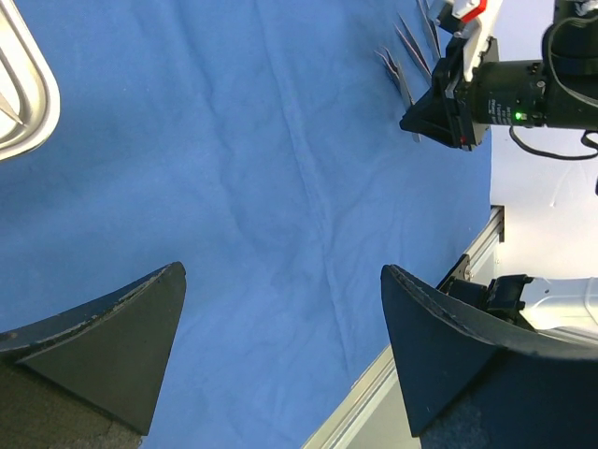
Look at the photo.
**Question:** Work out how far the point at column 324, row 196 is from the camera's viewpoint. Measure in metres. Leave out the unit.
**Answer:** 0.389

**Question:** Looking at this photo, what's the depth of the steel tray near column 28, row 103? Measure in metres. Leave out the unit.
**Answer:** 0.192

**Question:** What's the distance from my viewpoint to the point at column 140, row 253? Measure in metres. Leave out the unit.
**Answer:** 0.256

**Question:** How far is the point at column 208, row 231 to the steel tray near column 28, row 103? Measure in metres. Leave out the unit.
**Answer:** 0.142

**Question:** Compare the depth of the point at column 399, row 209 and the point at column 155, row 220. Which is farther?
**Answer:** point at column 399, row 209

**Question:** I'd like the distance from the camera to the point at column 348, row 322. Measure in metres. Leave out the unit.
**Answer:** 0.451

